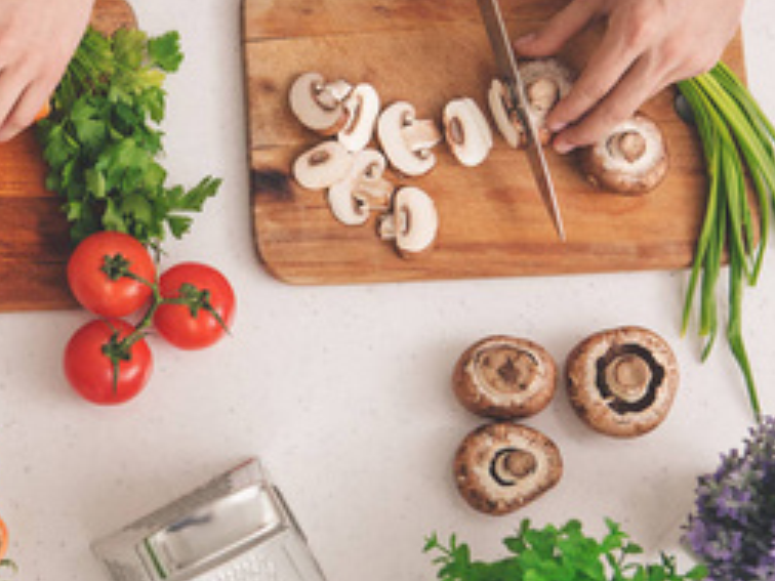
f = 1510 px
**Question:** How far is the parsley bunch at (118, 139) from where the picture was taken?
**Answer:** 1.012 meters

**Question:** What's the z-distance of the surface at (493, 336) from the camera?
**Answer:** 1.059 meters

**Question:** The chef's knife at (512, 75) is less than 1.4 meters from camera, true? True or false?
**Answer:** true

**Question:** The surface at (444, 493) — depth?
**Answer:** 1.062 meters

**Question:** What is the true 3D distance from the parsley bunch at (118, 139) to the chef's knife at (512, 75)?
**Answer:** 0.278 meters

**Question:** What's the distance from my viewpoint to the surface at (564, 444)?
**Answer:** 1.067 meters

